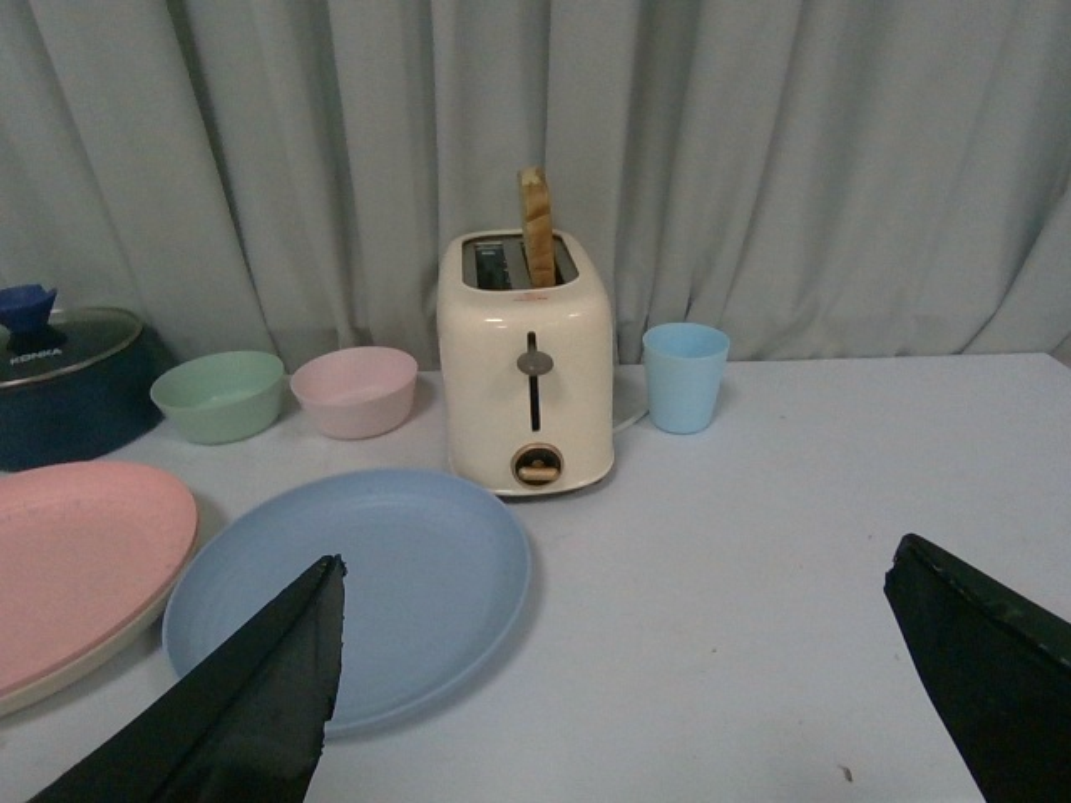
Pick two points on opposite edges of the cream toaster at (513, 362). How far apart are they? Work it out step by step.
Actual span ≈ 12.6 cm
Edges: (441, 363), (612, 361)
Span in pixels = sqrt((612 - 441)^2 + (363 - 361)^2) = 171 px
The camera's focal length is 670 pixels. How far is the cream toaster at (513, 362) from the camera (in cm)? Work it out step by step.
Depth = focal length * actual span / span in pixels = 670 * 12.6 / 171 = 49.4 cm
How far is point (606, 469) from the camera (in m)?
0.538
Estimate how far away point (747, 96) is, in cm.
56.3
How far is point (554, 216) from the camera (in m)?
0.613
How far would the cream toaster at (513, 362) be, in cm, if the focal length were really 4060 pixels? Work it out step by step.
Depth = focal length * actual span / span in pixels = 4060 * 12.6 / 171 = 299.2 cm
